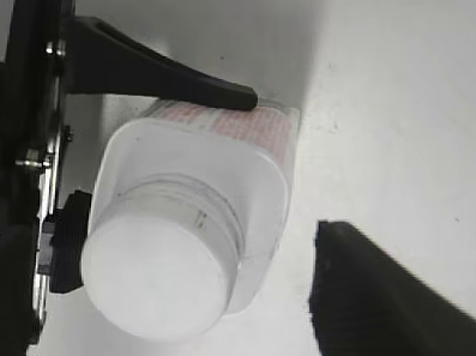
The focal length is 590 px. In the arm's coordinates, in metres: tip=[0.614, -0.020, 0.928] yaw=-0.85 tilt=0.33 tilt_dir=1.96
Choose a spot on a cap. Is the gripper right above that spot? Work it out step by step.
Cap: pixel (151, 279)
Where the gripper would land: (200, 221)
Gap right in the picture ~ -0.010 m
Gap up in the picture ~ -0.014 m
Picture right, in the arm's axes = (cos(yaw), sin(yaw)) = (cos(-0.85), sin(-0.85)) = (0.660, -0.751)
Picture up, in the arm's axes = (-sin(yaw), cos(yaw)) = (0.751, 0.660)
Move = gap right * picture right + gap up * picture up = -0.010 * (0.660, -0.751) + (-0.014) * (0.751, 0.660) = (-0.017, -0.002) m
Target = tip + move = (0.614, -0.020) + (-0.017, -0.002) = (0.597, -0.022) m
Length of the move = sqrt((-0.017)**2 + (-0.002)**2) = 0.017 m
Lined up (within 0.02 m)? 0.017 < 0.02, so yes
